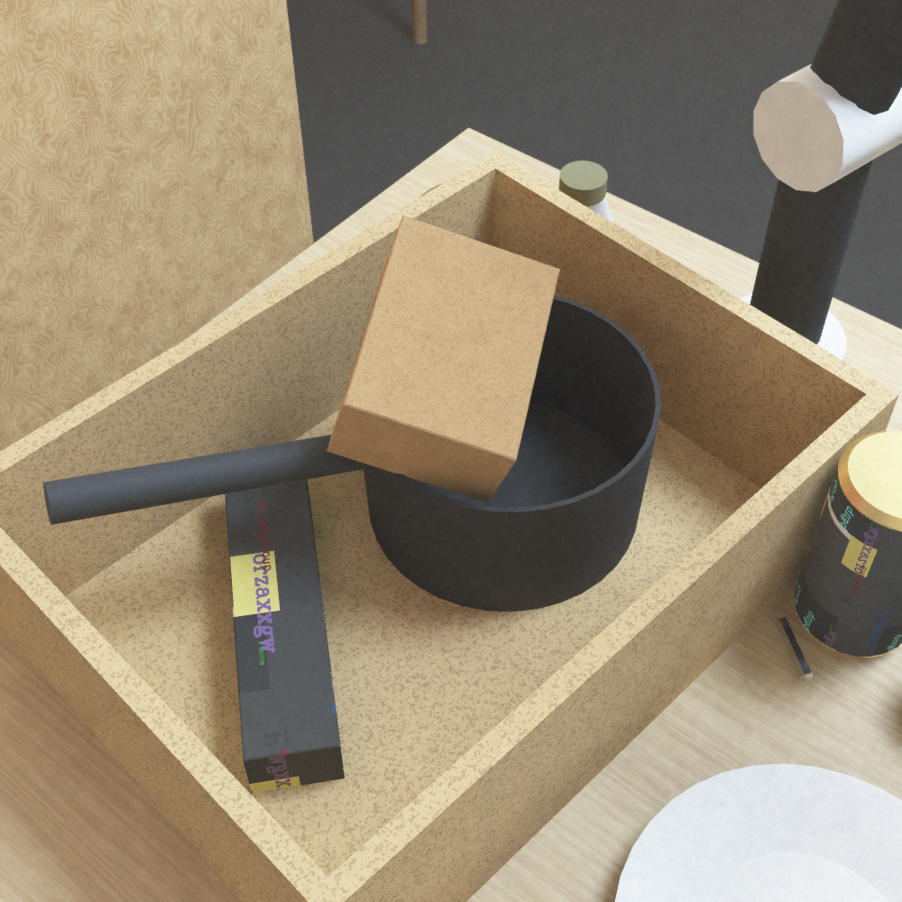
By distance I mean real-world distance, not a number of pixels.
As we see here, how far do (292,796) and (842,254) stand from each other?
0.446 meters

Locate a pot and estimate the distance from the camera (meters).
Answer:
[450,538], 0.685 meters

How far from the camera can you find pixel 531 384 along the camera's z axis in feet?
2.145

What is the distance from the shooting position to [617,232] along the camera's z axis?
768mm

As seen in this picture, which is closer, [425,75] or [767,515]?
[767,515]

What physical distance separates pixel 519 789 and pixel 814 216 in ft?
1.215

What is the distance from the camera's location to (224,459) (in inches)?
26.10

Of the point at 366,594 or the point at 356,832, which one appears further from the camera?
the point at 366,594

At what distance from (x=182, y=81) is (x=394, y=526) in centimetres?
52.4

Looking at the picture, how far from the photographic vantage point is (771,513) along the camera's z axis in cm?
63.1

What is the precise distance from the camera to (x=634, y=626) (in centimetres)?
58.5

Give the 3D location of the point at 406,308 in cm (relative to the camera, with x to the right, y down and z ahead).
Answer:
(-2.3, -7.3, 65.5)

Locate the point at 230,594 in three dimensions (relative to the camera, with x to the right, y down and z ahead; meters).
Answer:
(-0.127, 0.083, 0.739)

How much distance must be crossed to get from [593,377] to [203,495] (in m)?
0.258

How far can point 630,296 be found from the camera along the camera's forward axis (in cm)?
78.0

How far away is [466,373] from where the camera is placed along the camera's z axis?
64.7 centimetres

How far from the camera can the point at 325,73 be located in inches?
94.54

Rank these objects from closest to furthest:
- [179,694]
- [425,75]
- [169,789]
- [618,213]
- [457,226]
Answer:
[169,789]
[179,694]
[457,226]
[618,213]
[425,75]
